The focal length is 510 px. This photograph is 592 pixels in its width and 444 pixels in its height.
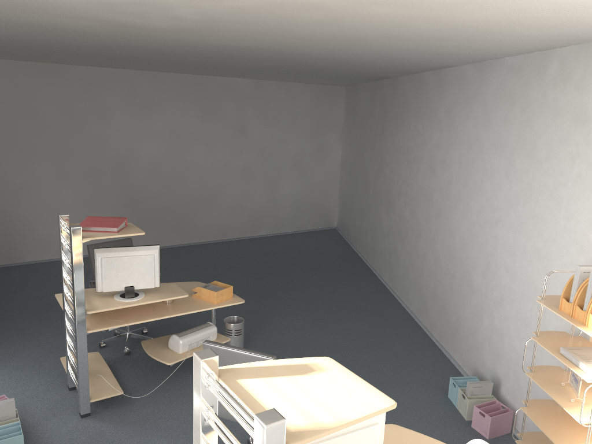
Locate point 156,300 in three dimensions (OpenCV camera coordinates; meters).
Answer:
(-1.15, 0.65, 4.24)

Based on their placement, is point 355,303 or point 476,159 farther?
point 355,303

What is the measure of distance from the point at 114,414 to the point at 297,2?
3447 mm

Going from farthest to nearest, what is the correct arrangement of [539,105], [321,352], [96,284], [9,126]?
[9,126] > [321,352] > [96,284] > [539,105]

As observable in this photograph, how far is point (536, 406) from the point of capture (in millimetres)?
3384

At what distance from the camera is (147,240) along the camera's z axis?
887 centimetres

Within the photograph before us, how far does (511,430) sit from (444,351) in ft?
4.50

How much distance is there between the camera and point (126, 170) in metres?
8.43

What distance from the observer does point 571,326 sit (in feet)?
11.5

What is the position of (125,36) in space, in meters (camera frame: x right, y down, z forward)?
(-1.35, -1.47, 4.06)

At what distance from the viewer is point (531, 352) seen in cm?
397

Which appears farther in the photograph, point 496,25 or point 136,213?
point 136,213

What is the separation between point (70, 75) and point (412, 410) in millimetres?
6666

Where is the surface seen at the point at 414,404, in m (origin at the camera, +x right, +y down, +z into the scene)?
(1.04, 1.60, 4.49)

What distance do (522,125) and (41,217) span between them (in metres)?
6.86

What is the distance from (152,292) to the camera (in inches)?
174

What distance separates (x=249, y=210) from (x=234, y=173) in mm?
789

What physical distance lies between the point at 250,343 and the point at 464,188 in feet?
9.04

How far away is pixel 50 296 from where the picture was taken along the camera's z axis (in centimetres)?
658

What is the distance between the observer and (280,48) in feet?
14.7

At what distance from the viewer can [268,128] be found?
32.0ft

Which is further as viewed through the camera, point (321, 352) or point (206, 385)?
point (321, 352)

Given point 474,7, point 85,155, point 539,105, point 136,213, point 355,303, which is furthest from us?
point 136,213
